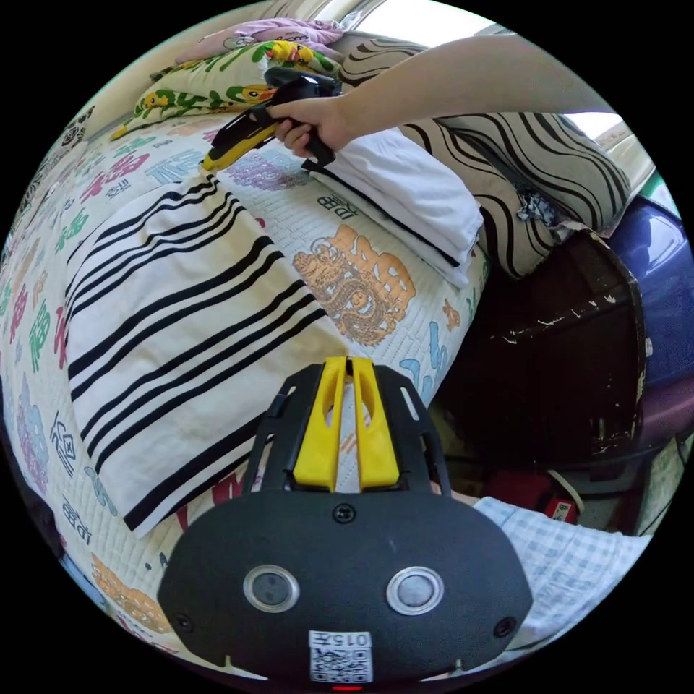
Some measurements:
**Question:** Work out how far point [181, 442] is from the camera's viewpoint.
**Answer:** around 0.094 meters

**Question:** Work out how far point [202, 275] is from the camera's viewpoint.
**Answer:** around 0.119 meters

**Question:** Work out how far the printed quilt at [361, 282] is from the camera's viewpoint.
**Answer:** around 0.177 meters

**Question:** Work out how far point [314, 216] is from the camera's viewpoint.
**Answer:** around 0.171 meters

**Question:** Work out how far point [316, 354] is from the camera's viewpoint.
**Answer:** around 0.141 meters

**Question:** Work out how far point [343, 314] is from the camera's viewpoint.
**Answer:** around 0.163 meters

